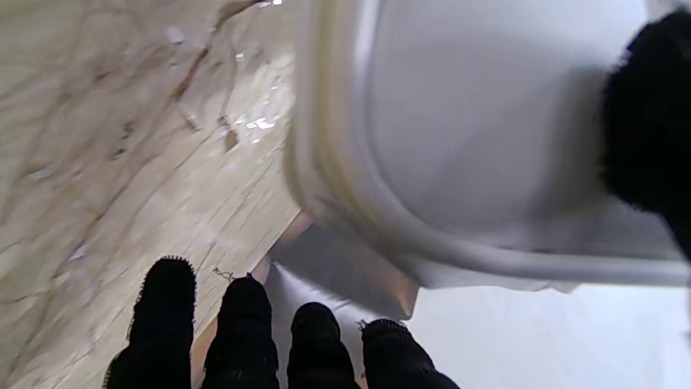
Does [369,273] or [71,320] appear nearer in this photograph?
[71,320]

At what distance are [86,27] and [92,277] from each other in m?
0.132

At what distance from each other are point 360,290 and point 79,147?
466mm

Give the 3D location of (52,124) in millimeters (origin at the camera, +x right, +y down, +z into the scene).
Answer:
(-103, -25, 134)

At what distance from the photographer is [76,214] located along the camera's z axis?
16.8 cm

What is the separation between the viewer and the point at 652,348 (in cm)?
59.6

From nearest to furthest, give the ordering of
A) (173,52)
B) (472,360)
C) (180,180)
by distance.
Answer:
(173,52) → (180,180) → (472,360)

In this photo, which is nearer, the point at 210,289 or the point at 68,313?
the point at 68,313

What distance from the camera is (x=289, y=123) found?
1.230 ft

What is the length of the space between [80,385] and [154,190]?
0.478 ft

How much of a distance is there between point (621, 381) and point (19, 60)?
690 millimetres

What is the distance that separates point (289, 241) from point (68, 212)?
1.517 feet

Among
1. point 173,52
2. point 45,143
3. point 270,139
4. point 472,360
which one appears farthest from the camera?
point 472,360

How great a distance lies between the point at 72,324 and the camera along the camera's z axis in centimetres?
20.6

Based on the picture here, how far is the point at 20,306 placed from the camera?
0.161 m

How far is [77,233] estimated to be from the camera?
0.572 ft

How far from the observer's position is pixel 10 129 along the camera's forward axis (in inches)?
4.71

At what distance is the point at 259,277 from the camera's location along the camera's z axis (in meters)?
0.556

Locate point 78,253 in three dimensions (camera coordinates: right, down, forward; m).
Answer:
(-0.127, 0.028, 0.182)

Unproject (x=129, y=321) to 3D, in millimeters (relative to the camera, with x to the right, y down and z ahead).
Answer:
(-150, 88, 268)

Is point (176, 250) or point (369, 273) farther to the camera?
point (369, 273)

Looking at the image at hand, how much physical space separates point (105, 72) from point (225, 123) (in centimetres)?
11.4

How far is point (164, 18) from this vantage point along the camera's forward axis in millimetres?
162
